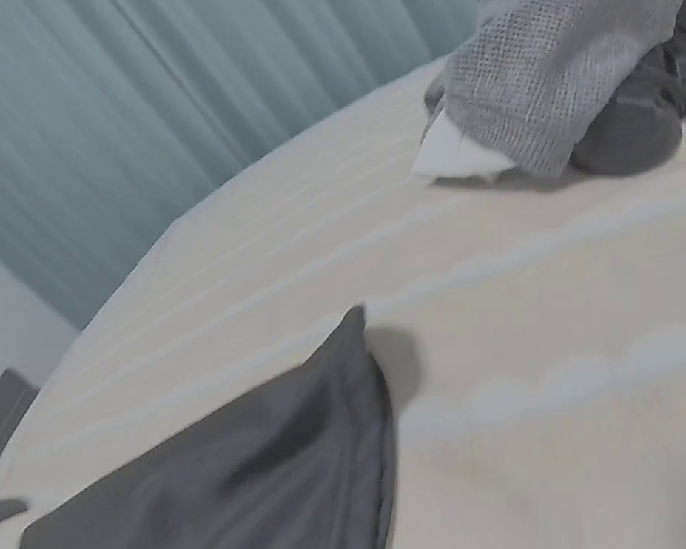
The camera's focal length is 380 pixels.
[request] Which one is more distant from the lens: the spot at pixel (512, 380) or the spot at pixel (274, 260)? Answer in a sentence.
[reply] Checking the spot at pixel (512, 380) against the spot at pixel (274, 260), the farther from the camera turns out to be the spot at pixel (274, 260).
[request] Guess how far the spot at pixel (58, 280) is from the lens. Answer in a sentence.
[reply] The camera is separated from the spot at pixel (58, 280) by 199.1 cm.
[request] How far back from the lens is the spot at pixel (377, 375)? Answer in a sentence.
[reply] In this image, the depth of the spot at pixel (377, 375) is roughly 15.1 cm.
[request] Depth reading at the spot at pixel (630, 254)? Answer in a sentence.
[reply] From where the picture was taken, the spot at pixel (630, 254) is about 12.9 cm away.
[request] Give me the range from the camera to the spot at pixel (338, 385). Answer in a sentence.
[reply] Judging by eye, the spot at pixel (338, 385) is 14.4 cm from the camera.
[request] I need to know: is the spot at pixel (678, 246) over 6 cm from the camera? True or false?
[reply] True
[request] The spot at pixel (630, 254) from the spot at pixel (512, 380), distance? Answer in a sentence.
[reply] In the real scene, the spot at pixel (630, 254) and the spot at pixel (512, 380) are separated by 7.4 cm, point to point.
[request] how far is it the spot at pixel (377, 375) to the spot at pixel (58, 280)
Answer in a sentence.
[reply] distance from the spot at pixel (377, 375) to the spot at pixel (58, 280) is roughly 246.3 cm
